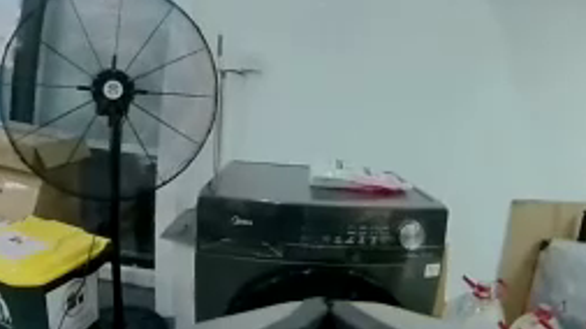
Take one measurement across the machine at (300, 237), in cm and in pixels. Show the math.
Physical size ≈ 60.6 cm
Edges: (191, 240), (446, 235)
Apparent size = sqrt((446 - 191)^2 + (240 - 235)^2) = 255 px
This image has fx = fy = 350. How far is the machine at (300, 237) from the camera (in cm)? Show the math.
Distance = focal length * physical size / apparent size = 350 * 60.6 / 255 = 83.2 cm
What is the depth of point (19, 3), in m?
1.615
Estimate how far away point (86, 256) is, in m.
0.965
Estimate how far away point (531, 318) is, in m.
1.293
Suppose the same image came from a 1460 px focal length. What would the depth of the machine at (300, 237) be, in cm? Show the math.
Distance = focal length * physical size / apparent size = 1460 * 60.6 / 255 = 347.0 cm
